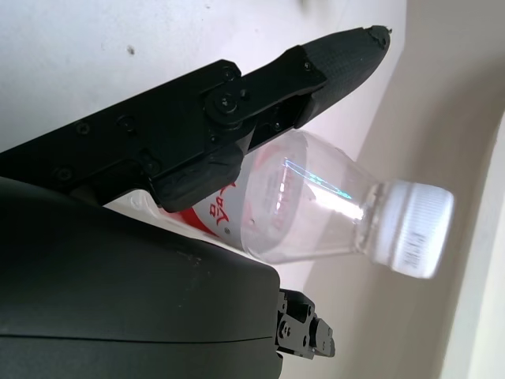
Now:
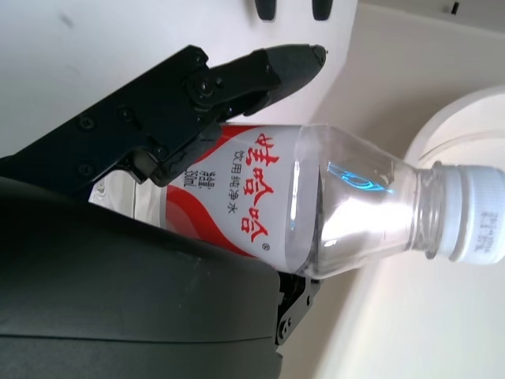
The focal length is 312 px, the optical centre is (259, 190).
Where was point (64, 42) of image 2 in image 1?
[130, 62]
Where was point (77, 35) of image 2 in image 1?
[141, 53]
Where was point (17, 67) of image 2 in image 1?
[93, 93]
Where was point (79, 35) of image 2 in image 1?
[142, 53]
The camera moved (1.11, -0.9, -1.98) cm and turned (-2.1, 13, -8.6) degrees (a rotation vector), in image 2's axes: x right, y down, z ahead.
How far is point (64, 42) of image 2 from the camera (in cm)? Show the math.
Match in image 1: (130, 62)
Lens distortion: small
Without the rotation = (130, 62) rotated by (2.1, -13, 8.6) degrees = (60, 5)
Disparity in y = 5 - 42 = -37 px
Pixels from centre = 5 - 190 = -185 px
Depth = (focal length × move down - pixels from centre × move ahead) / disparity = (312 × (-0.9) - (-185) × (-1.98)) / (-37) = (-280.8 - 366.3) / (-37) = -647.1 / (-37) = 17.5 cm
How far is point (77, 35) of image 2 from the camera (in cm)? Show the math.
Match in image 1: (141, 53)
Lens distortion: small
Without the rotation = (141, 53) rotated by (2.1, -13, 8.6) degrees = (75, -2)
Disparity in y = -2 - 35 = -37 px
Pixels from centre = -2 - 190 = -192 px
Depth = (focal length × move down - pixels from centre × move ahead) / disparity = (312 × (-0.9) - (-192) × (-1.98)) / (-37) = (-280.8 - 380.16) / (-37) = -660.96 / (-37) = 17.9 cm
